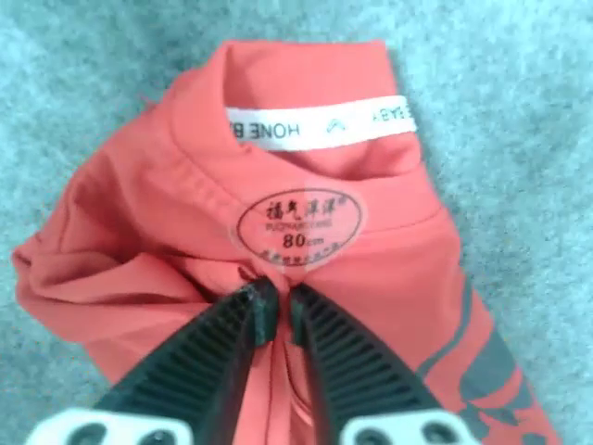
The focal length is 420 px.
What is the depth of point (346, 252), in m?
0.131
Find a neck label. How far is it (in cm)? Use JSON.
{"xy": [321, 122], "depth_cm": 11.8}
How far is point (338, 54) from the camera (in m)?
0.117
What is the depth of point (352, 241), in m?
0.130
